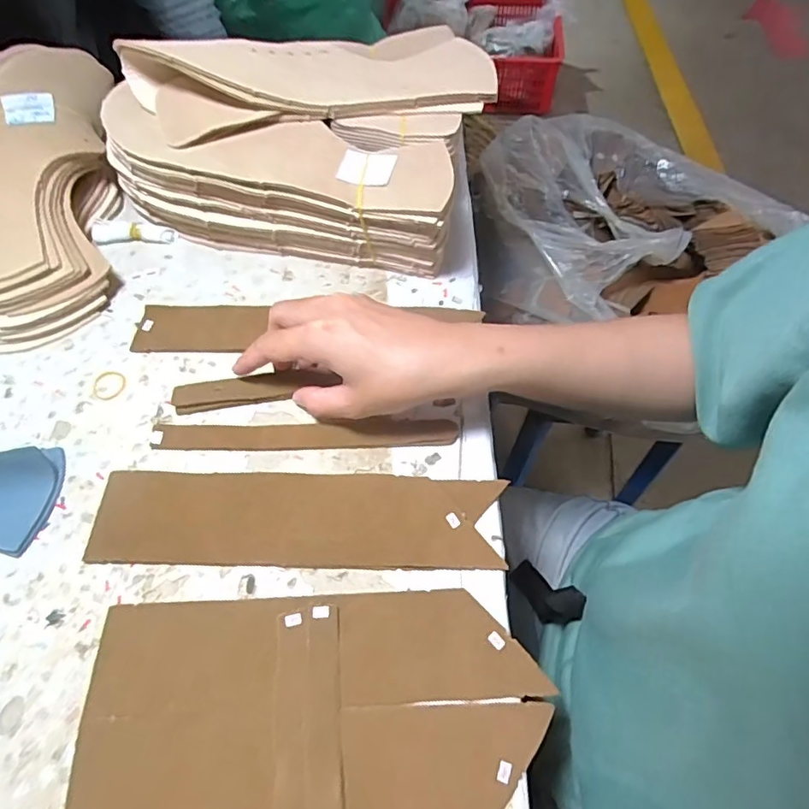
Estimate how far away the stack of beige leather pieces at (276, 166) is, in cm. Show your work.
Opposite edges: (114, 45), (495, 100)
Physical size ≈ 29.6 cm
Apparent size = √((495 - 114)² + (100 - 45)²) = 385 px
Focal length ≈ 550 px
Depth = focal length × physical size / apparent size = 550 × 29.6 / 385 = 42.3 cm
